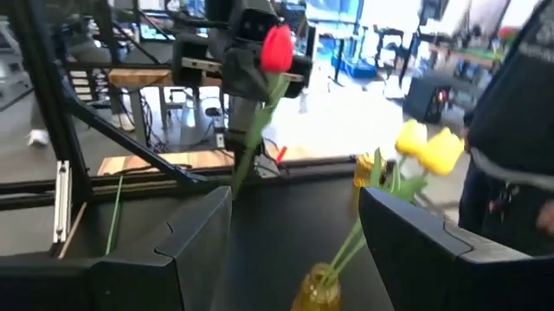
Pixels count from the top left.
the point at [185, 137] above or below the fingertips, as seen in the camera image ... above
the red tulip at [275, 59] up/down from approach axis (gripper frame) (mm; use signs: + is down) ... -45
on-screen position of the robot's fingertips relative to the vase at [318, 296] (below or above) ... above
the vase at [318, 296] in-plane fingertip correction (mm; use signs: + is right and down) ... +42, +237
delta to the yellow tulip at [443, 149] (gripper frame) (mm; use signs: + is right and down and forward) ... +170, +47, +188
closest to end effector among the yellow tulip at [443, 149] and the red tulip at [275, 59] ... red tulip
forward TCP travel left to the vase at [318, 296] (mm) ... 169
